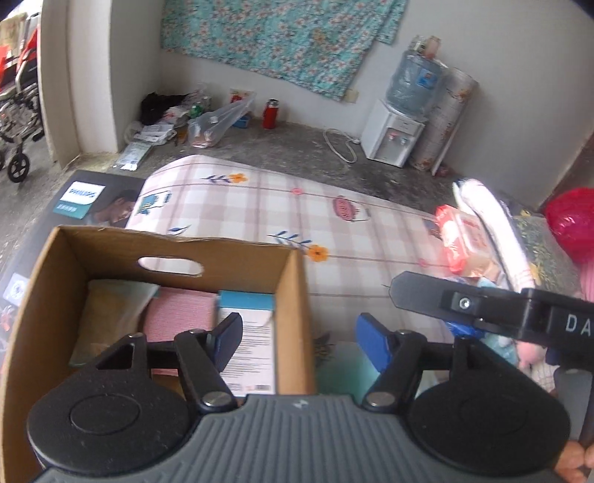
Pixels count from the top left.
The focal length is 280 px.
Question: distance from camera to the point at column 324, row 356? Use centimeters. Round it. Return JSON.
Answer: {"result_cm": 33}

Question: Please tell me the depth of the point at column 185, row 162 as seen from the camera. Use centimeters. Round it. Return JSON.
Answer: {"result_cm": 54}

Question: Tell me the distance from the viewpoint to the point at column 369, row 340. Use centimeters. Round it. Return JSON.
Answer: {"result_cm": 12}

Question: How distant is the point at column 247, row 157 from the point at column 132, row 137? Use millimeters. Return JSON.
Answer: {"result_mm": 679}

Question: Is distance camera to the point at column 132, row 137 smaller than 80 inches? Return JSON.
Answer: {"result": true}

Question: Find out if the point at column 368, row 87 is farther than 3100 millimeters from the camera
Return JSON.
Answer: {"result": false}

